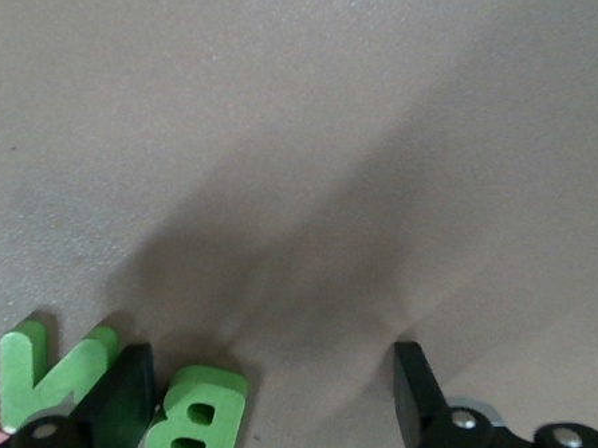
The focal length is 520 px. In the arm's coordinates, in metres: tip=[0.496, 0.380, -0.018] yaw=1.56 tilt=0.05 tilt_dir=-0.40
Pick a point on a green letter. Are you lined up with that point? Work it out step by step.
Green letter: pixel (189, 444)
Spot straight below the gripper: (273, 361)
Error right in the image ≈ -0.024 m
Error up in the image ≈ -0.016 m
Image right, in the arm's axes = (cos(yaw), sin(yaw)) = (cos(1.56), sin(1.56)) = (0.011, 1.000)
Image up, in the arm's axes = (-sin(yaw), cos(yaw)) = (-1.000, 0.011)
Move = error right × image right + error up × image up = -0.024 × (0.011, 1.000) + (-0.016) × (-1.000, 0.011) = (0.016, -0.024) m
New position = tip + move = (0.496, 0.380) + (0.016, -0.024) = (0.512, 0.356) m
Length of the move = √(0.016² + (-0.024)²) = 0.029 m
Lined up (within 0.02 m)? 0.029 ≥ 0.02, so no
